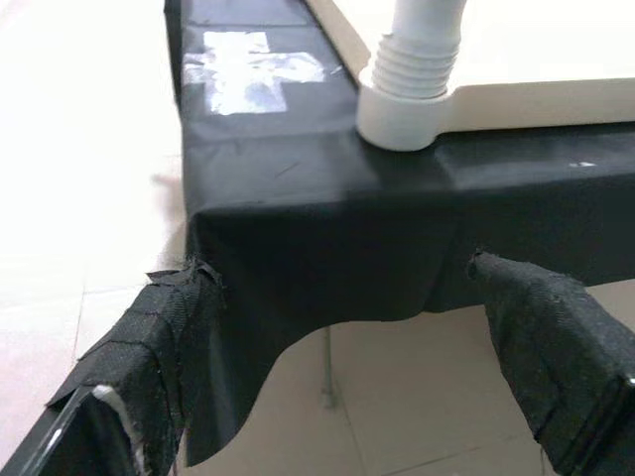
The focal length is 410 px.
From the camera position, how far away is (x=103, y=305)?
90.3 centimetres

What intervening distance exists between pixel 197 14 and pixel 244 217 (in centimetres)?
22.4

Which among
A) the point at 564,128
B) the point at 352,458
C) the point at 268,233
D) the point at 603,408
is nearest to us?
the point at 603,408

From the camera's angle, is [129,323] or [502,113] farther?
[502,113]

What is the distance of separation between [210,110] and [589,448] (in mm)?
219

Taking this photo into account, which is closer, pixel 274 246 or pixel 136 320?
pixel 136 320

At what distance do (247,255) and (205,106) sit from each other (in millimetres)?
98

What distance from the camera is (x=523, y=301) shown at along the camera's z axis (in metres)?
0.080

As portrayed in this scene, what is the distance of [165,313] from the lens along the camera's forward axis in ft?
0.241

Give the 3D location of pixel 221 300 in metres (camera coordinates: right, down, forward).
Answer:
(-0.027, 0.016, 0.105)

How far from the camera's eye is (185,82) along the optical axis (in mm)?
246

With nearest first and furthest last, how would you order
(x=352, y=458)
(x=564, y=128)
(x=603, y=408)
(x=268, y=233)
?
1. (x=603, y=408)
2. (x=268, y=233)
3. (x=564, y=128)
4. (x=352, y=458)

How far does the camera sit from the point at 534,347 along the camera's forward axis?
0.250 ft

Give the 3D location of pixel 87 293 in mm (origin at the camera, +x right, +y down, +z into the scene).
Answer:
(-542, 127, 918)

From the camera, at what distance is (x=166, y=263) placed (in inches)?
39.41

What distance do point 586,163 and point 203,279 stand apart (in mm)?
224

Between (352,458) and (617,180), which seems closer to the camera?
(617,180)

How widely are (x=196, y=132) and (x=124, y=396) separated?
0.174 metres

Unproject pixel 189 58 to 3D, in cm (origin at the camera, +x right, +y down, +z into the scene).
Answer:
(-8.9, -11.9, 26.5)

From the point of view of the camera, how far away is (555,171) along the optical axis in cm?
21.7

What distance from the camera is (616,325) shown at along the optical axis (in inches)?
2.62

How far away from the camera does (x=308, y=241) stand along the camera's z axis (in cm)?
18.8

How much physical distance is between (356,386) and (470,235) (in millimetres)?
731
